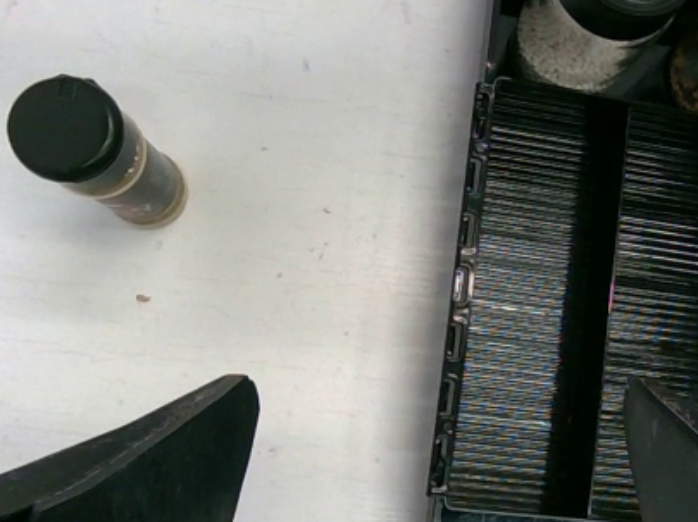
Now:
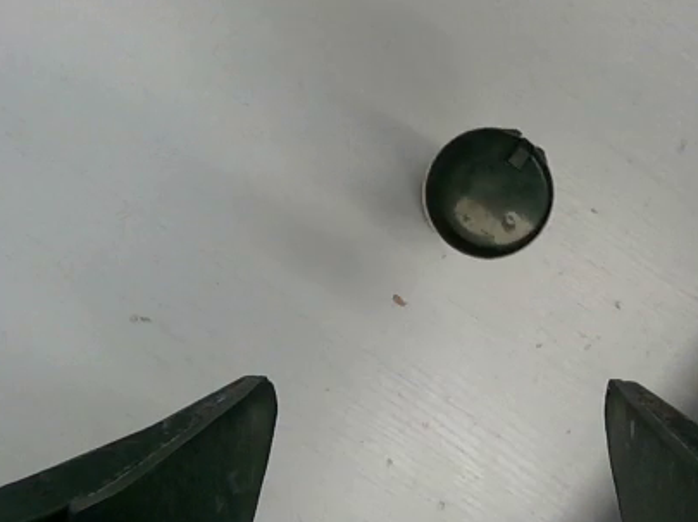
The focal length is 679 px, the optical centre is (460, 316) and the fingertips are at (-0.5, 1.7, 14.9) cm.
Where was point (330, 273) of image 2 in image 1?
[71, 305]
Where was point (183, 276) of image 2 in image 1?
out of view
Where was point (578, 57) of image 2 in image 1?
[185, 43]
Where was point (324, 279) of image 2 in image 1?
[70, 312]
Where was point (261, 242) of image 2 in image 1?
[0, 309]
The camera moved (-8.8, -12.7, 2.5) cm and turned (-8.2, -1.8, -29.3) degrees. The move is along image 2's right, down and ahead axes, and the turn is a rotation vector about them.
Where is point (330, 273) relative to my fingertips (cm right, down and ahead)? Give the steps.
Match in image 1: (71, 305)
Lens distortion: small
Corrected for the turn = (71, 305) rotated by (8.2, 1.8, 29.3) degrees = (166, 24)
Shift in y = 24 - 273 = -249 px
Pixels from centre = 24 - 316 = -292 px
Depth = (focal length · move down - pixels from centre · move ahead) / shift = (679 · (-12.7) - (-292) · 2.5) / (-249) = (-8623.3 - (-730)) / (-249) = -7893.3 / (-249) = 31.7 cm
Right of the camera = (x - centre x) · depth / focal length = (330 - 460) · 31.7 / 679 = -6.1 cm
Down from the camera = (y - centre y) · depth / focal length = (273 - 316) · 31.7 / 679 = -2.0 cm
From the fingertips = (right, down, depth) - fingertips = (-6.1, -2.0, 31.7) - (-0.5, 1.7, 14.9) = (-5.6, -3.7, 16.8) cm
Between the fingers? no
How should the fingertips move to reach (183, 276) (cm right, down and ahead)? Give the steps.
Match in image 1: out of view, so can't triangulate
Depth by eye ≈ 30.8 cm
Right of the camera = (x - centre x) · depth / focal length = (183 - 460) · 30.8 / 679 = -12.6 cm
Down from the camera = (y - centre y) · depth / focal length = (276 - 316) · 30.8 / 679 = -1.8 cm
From the fingertips = (right, down, depth) - fingertips = (-12.6, -1.8, 30.8) - (-0.5, 1.7, 14.9) = (-12.1, -3.5, 15.9) cm
Between the fingers? no
